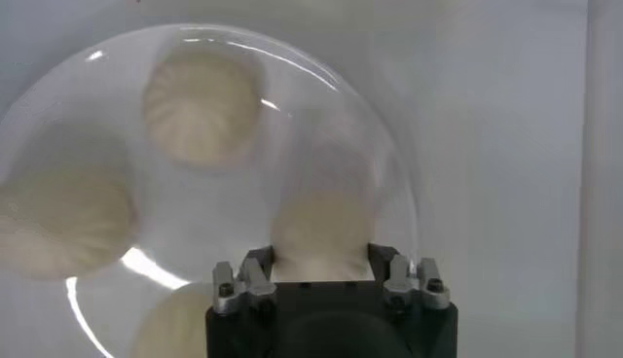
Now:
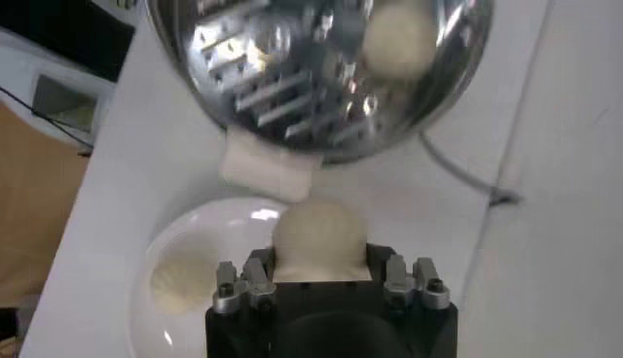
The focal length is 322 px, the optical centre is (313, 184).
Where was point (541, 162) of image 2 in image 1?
out of view
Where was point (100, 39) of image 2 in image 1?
out of view
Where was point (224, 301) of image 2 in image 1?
on the gripper
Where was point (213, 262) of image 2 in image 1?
[132, 169]
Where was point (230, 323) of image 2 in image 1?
on the gripper
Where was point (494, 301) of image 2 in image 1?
out of view
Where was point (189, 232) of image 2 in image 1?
[65, 118]
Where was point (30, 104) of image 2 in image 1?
out of view
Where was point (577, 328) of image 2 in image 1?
out of view
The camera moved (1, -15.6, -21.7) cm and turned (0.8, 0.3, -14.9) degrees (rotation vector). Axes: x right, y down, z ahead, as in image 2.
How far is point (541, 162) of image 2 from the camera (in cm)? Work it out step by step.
Same point in image 1: out of view, so can't triangulate
Depth by eye ≈ 52.3 cm
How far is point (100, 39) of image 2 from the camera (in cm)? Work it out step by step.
Same point in image 1: out of view, so can't triangulate
Depth by eye ≈ 84.4 cm
